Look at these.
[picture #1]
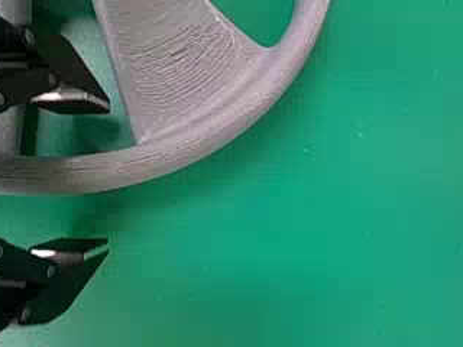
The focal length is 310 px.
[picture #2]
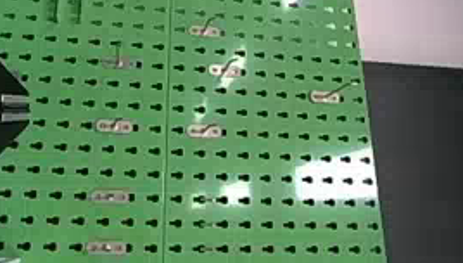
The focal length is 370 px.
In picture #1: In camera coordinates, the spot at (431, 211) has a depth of 26.2 cm.
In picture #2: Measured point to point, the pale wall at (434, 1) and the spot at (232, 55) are 76.5 cm apart.
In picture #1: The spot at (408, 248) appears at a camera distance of 25.8 cm.
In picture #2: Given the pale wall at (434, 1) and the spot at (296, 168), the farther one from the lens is the pale wall at (434, 1).
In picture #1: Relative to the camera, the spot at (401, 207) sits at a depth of 25.8 cm.
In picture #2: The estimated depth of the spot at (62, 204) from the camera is 72.3 cm.
